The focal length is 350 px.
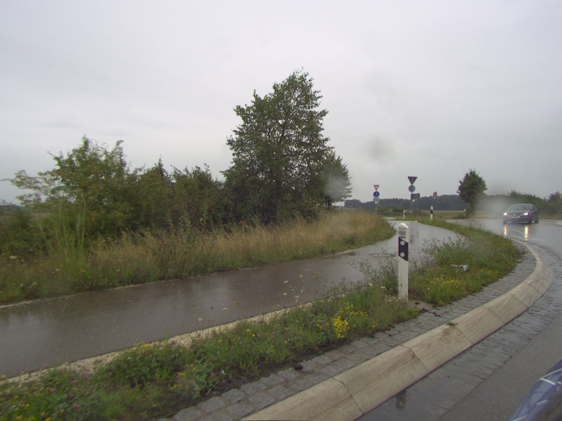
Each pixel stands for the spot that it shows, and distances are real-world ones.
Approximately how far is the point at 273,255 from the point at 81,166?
6.79 meters

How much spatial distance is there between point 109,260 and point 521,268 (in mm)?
8104

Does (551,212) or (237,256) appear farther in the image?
(551,212)

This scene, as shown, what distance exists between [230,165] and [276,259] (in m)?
7.92

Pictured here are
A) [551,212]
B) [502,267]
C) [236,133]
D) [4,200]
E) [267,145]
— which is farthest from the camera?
[551,212]

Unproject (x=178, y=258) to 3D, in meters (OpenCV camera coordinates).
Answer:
(-1.90, 0.85, 6.39)

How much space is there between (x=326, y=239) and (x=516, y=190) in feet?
154

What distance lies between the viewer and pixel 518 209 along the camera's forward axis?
83.7 feet

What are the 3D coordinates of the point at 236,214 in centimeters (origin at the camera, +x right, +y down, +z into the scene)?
(-188, 16, 1459)

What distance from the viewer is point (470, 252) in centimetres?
735

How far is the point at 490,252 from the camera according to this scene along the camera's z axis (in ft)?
28.1

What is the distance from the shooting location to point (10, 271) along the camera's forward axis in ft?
16.4

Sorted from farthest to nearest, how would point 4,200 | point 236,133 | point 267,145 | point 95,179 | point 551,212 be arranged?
point 551,212, point 236,133, point 267,145, point 95,179, point 4,200

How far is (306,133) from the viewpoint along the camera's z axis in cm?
1293

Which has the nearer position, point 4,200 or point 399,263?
point 399,263

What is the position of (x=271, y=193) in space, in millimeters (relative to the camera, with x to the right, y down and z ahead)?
(-400, -698, 14691)

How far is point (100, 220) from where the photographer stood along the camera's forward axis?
32.2 ft

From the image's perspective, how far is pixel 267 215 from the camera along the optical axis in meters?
18.5

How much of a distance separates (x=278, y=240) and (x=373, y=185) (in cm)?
2832

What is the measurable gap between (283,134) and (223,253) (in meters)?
7.76

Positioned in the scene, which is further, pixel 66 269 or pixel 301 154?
pixel 301 154

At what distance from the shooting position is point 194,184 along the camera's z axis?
15373mm

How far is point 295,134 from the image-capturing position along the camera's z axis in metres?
12.8
